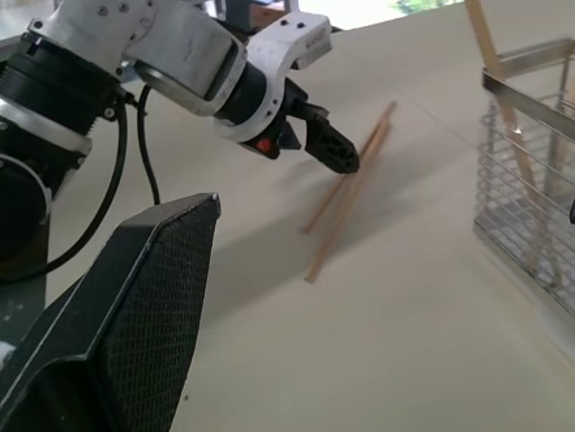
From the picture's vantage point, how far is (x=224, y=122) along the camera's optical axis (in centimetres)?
37.0

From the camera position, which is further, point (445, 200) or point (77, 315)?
point (445, 200)

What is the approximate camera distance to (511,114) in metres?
0.282

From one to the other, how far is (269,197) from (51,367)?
1.313ft

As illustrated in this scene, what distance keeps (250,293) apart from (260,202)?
0.104 m

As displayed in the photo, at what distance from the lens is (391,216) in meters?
0.415

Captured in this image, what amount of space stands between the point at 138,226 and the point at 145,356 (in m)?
0.020

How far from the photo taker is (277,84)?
367 mm

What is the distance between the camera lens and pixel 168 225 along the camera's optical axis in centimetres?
8.1

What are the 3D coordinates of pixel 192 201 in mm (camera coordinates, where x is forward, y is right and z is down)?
(95, -17, -3)

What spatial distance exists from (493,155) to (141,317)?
0.302 metres

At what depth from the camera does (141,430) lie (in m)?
0.069

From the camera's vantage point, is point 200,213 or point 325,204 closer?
point 200,213

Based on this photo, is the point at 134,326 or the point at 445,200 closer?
the point at 134,326

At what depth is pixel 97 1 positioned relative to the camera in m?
0.279

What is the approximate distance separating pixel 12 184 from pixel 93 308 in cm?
23.1

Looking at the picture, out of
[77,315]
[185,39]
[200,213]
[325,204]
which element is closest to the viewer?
[77,315]

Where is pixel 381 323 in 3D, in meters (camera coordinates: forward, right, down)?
(0.334, 0.061, 0.069)

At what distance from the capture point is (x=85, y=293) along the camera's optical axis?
67 mm

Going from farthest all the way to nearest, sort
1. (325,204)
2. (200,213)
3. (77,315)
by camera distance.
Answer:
(325,204)
(200,213)
(77,315)

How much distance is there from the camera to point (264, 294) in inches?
14.58

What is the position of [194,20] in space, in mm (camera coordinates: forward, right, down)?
(314, -57, -121)

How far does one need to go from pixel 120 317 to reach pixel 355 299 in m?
0.301
